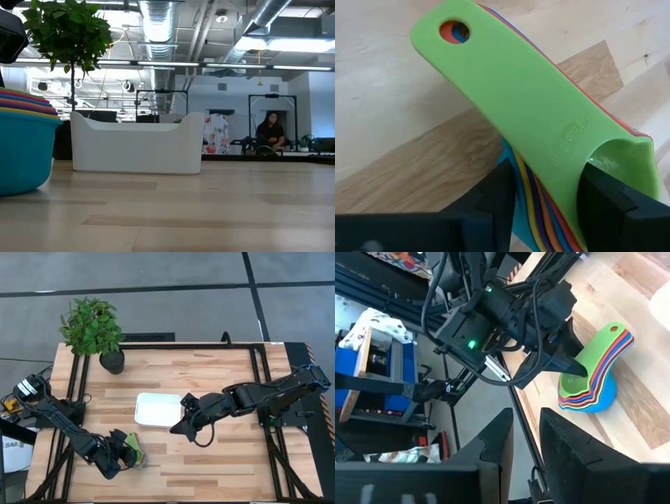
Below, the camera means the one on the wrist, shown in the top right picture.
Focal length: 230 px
**Question:** How far does the camera sit from the bowls located at (530, 196)?
**Answer:** 3.6 inches.

**Question:** Which one's nearer, the spot at pixel (578, 37) or the spot at pixel (648, 175)?
**Answer:** The spot at pixel (648, 175).

**Question:** what is distance of the spot at pixel (574, 171) to the camera
**Answer:** 3.1 inches.

**Question:** In terms of distance to the camera, which is greater: the spot at pixel (459, 224) or the spot at pixel (494, 136)?
**Answer:** The spot at pixel (494, 136).

**Question:** How far off is the spot at pixel (433, 134) from whoever took this picture?
**Answer:** 4.6 inches.

